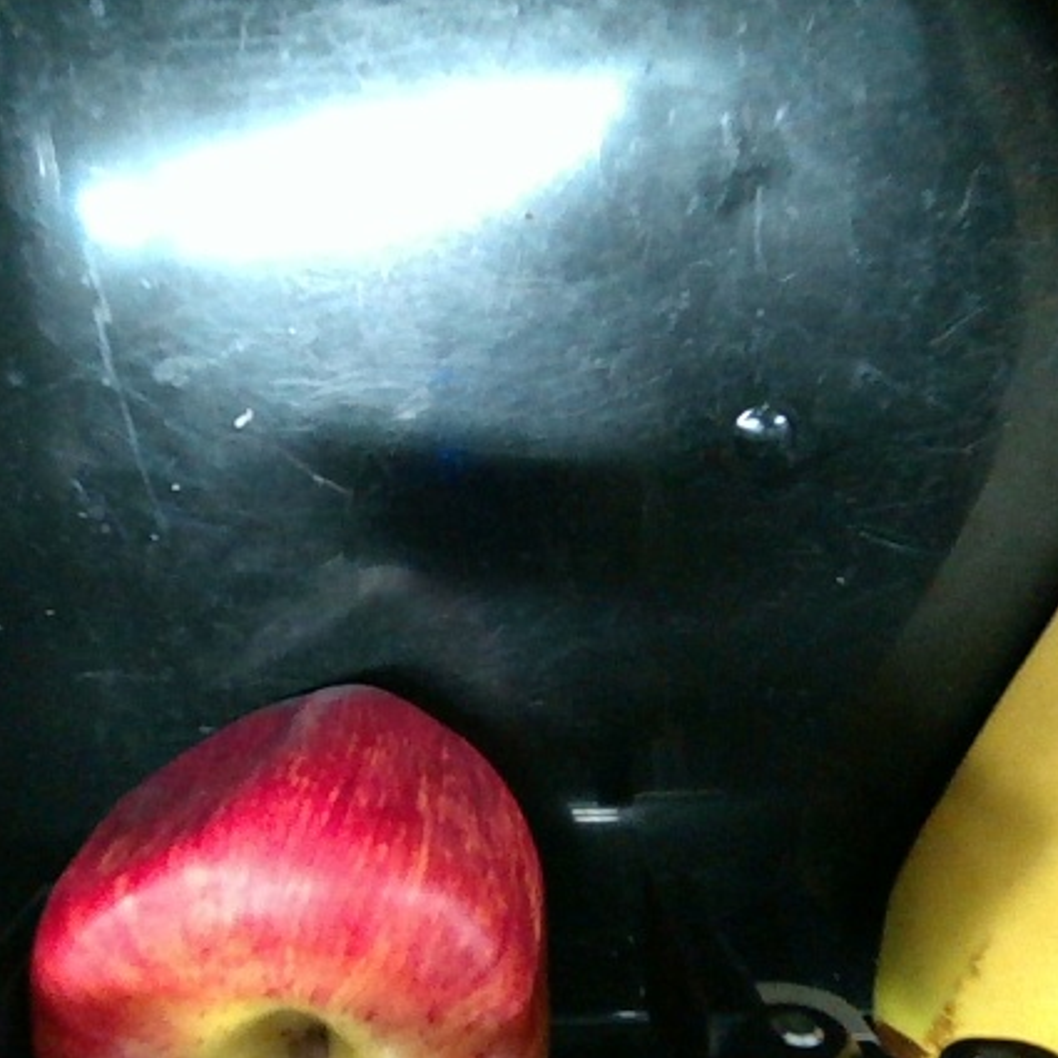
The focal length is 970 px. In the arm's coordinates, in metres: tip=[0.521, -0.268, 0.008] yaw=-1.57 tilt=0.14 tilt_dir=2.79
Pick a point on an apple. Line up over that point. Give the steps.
Apple: pixel (292, 932)
Where the gripper would land: (375, 903)
Offset right in the picture ≈ -0.003 m
Offset up in the picture ≈ 0.029 m, after correcting for the viewing angle (in raw pixels, the point is below the landing spot)
Picture right, in the arm's axes = (cos(yaw), sin(yaw)) = (cos(-1.57), sin(-1.57)) = (0.001, -1.000)
Picture up, in the arm's axes = (-sin(yaw), cos(yaw)) = (1.000, 0.001)
Move = offset right * picture right + offset up * picture up = -0.003 * (0.001, -1.000) + 0.029 * (1.000, 0.001) = (0.029, 0.003) m
New position = tip + move = (0.521, -0.268) + (0.029, 0.003) = (0.550, -0.265) m
Length of the move = sqrt(0.029^2 + 0.003^2) = 0.029 m
Lined up before the move (within 0.02 m)? 0.029 >= 0.02, so no
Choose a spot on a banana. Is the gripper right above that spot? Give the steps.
Banana: pixel (1056, 907)
Where the gripper would land: (375, 903)
Offset right in the picture ≈ 0.101 m
Offset up in the picture ≈ 0.014 m
Picture right, in the arm's axes = (cos(yaw), sin(yaw)) = (cos(-1.57), sin(-1.57)) = (0.001, -1.000)
Picture up, in the arm's axes = (-sin(yaw), cos(yaw)) = (1.000, 0.001)
Move = offset right * picture right + offset up * picture up = 0.101 * (0.001, -1.000) + 0.014 * (1.000, 0.001) = (0.014, -0.101) m
New position = tip + move = (0.521, -0.268) + (0.014, -0.101) = (0.535, -0.369) m
Length of the move = sqrt(0.014^2 + (-0.101)^2) = 0.102 m
Lined up (within 0.02 m)? 0.102 >= 0.02, so no
